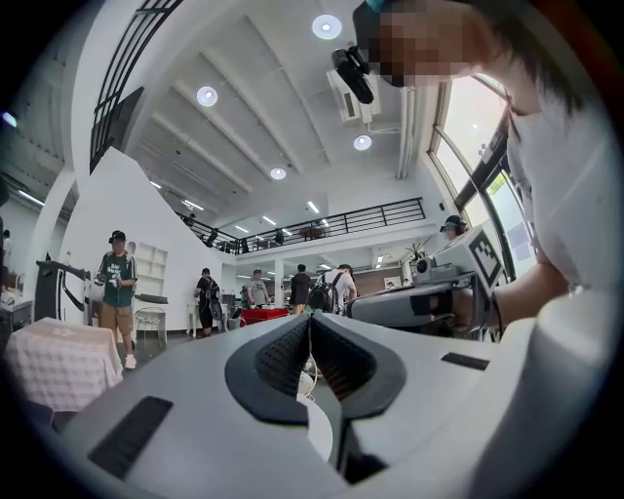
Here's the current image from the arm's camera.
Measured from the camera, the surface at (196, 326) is 276.6 cm away.
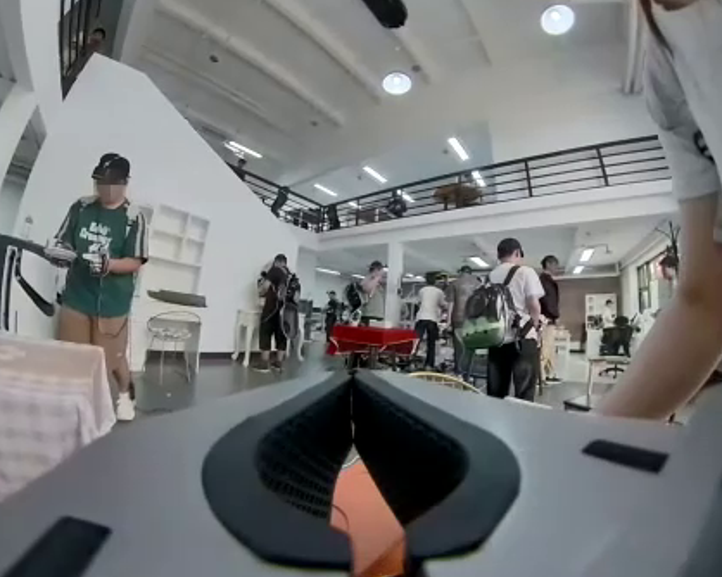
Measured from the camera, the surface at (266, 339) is 366.2 cm away.
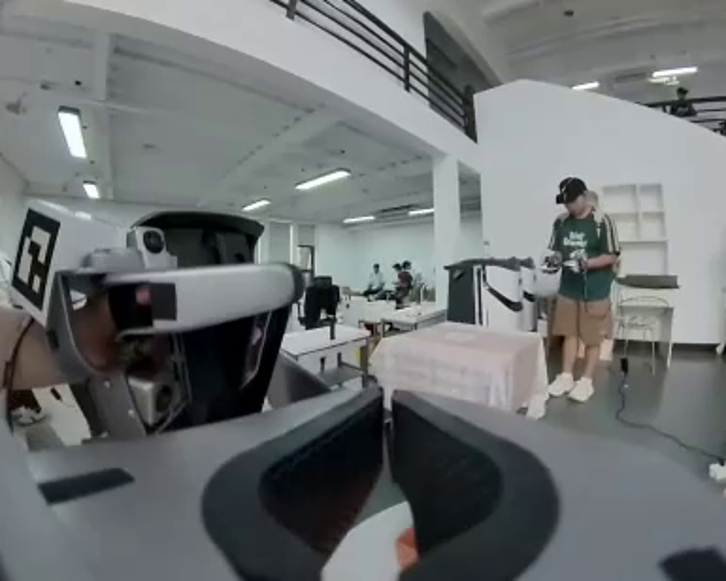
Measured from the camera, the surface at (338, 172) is 368.1 cm away.
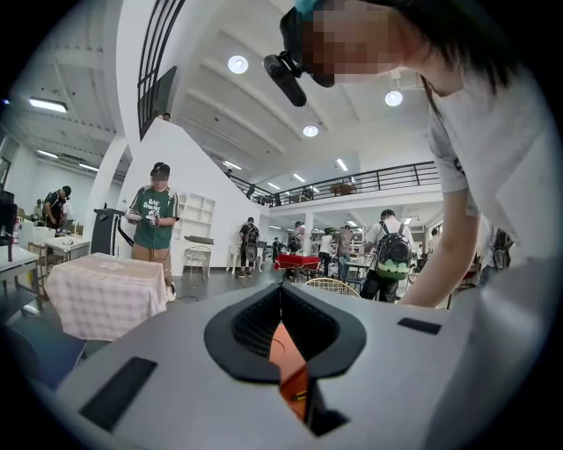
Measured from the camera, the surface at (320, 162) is 548.3 cm away.
